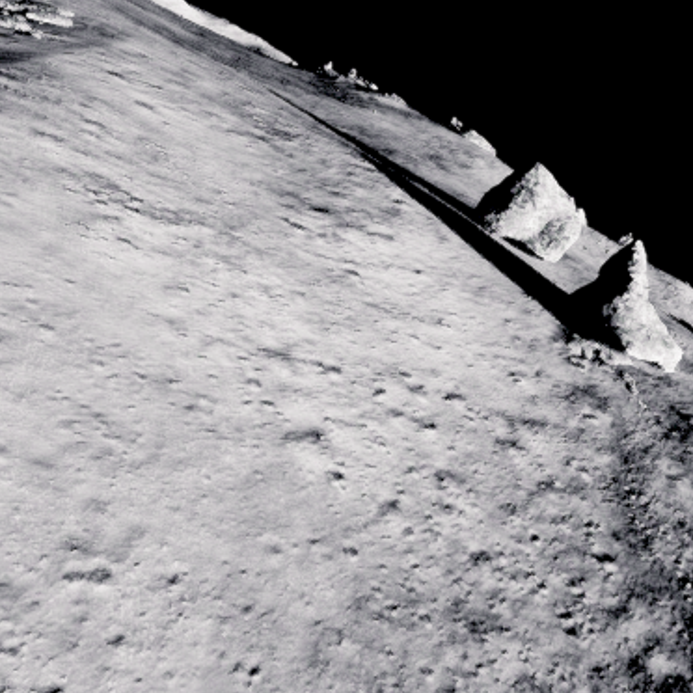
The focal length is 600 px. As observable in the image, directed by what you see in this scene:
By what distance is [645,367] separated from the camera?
36207 millimetres

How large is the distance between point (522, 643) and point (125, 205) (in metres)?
17.0

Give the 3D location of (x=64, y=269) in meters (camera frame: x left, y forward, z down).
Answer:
(7.38, 15.17, -2.08)

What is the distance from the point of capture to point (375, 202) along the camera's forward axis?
35.9 meters

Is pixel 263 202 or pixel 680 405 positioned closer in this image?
pixel 263 202

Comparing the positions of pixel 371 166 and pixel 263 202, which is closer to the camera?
pixel 263 202

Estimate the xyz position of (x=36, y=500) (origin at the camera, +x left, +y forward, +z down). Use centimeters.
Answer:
(540, 1067, 258)

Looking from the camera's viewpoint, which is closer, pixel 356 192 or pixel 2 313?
pixel 2 313

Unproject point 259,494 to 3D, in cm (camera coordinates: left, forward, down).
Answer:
(204, 1448, 331)

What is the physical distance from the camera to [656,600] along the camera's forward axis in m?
20.5

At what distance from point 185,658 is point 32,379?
6066 millimetres

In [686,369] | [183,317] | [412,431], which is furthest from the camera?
[686,369]

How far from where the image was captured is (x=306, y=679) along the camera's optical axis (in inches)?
465

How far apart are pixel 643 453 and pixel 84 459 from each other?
2438cm

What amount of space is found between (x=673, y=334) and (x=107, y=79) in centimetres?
4366

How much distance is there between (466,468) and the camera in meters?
20.7

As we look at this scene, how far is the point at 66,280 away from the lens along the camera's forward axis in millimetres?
14949

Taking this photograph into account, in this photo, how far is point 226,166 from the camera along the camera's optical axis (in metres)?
26.7

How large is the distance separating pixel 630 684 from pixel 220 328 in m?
14.4

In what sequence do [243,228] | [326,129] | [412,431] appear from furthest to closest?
[326,129]
[243,228]
[412,431]

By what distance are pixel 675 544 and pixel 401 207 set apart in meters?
23.4

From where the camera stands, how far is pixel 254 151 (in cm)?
3046

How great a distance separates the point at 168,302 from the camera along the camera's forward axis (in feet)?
56.3
